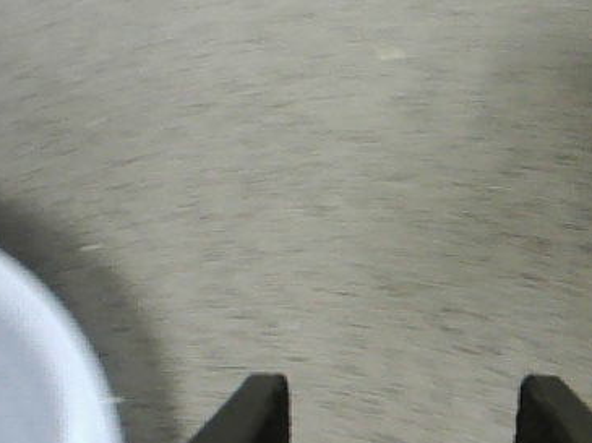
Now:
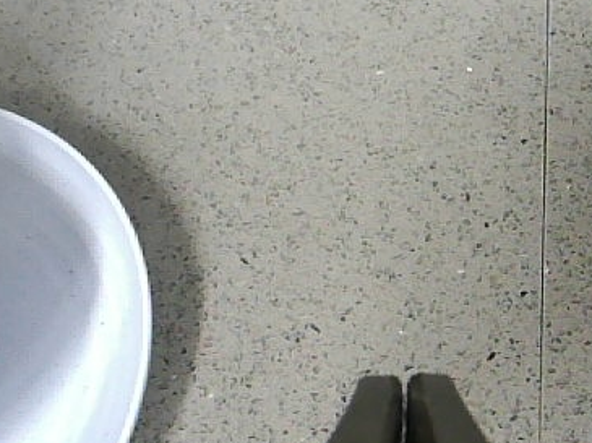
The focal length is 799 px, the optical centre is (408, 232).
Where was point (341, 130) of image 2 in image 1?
[365, 261]
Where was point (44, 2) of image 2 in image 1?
[24, 63]
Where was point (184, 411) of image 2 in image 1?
out of view
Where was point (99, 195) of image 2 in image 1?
[83, 355]
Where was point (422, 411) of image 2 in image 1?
on the gripper
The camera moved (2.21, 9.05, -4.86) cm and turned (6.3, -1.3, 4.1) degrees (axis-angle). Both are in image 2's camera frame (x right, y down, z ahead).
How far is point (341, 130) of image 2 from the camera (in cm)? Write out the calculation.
Same point in image 1: (365, 261)
Lens distortion: small
Corrected for the turn = (365, 261) rotated by (-6.3, 1.3, -4.1) degrees = (388, 352)
Parallax in y = 352 - 130 = 222 px
Pixels from centre = 352 - 232 = 120 px
Depth = (focal length * move down - pixels from centre * move ahead) / parallax = (799 * 9.05 - 120 * (-4.86)) / 222 = (7230.95 - (-583.2)) / 222 = 7814.15 / 222 = 35.2 cm
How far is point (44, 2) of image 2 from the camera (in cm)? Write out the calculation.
Same point in image 1: (24, 63)
Lens distortion: small
Corrected for the turn = (24, 63) rotated by (-6.3, 1.3, -4.1) degrees = (44, 181)
Parallax in y = 181 - 2 = 179 px
Pixels from centre = 181 - 232 = -51 px
Depth = (focal length * move down - pixels from centre * move ahead) / parallax = (799 * 9.05 - (-51) * (-4.86)) / 179 = (7230.95 - 247.86) / 179 = 6983.09 / 179 = 39.0 cm
